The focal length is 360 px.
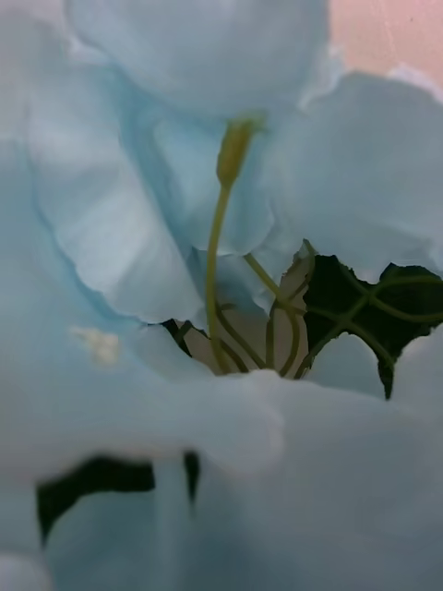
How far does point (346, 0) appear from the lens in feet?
0.331

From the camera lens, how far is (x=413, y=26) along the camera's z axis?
10.6 centimetres
